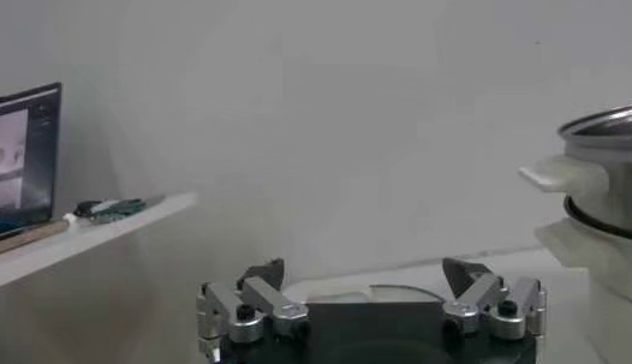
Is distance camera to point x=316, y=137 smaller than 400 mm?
no

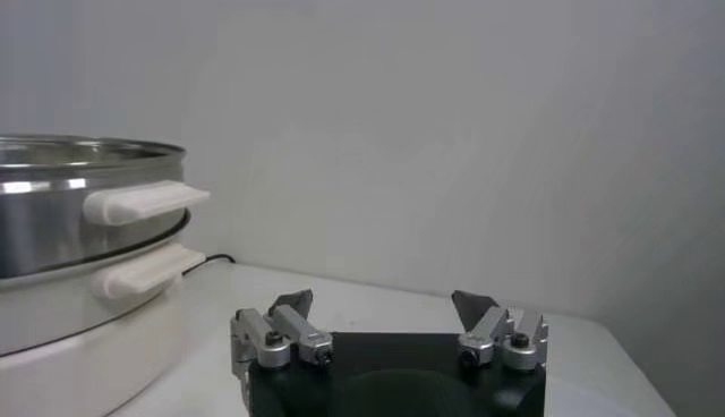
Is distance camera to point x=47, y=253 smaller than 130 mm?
no

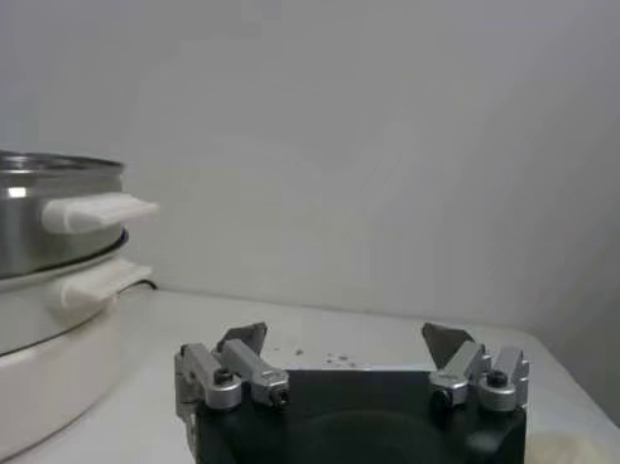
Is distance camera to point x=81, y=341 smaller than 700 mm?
yes

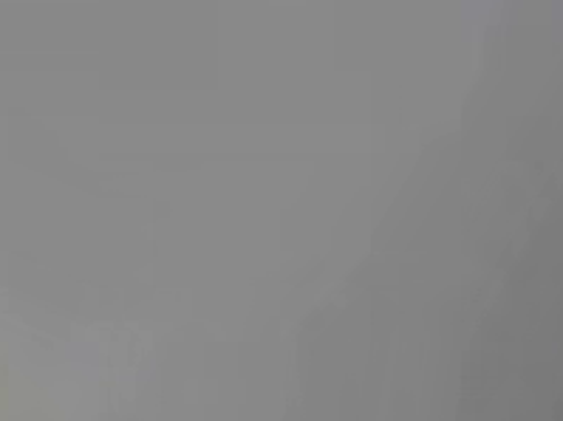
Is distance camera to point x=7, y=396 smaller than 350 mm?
no

